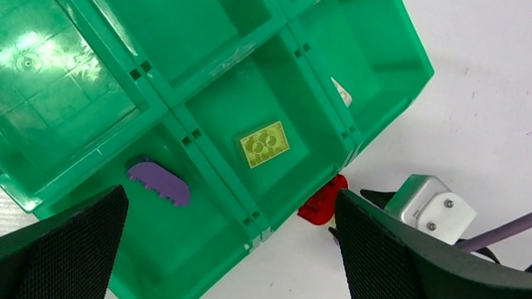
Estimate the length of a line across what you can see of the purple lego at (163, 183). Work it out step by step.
Physical size ~ 5.8 cm
Opposite edges: (134, 166), (189, 198)
Size in pixels = sqrt((189 - 134)**2 + (198 - 166)**2) = 64 px
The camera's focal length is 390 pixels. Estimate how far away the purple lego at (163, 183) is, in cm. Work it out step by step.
Distance from the camera = focal length * physical size / size in pixels = 390 * 5.8 / 64 = 35.3 cm
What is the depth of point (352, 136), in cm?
36.4
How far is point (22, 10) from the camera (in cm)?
31.1
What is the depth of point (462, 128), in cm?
53.6
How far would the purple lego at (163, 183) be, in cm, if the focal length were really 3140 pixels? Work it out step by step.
Distance from the camera = focal length * physical size / size in pixels = 3140 * 5.8 / 64 = 284.6 cm
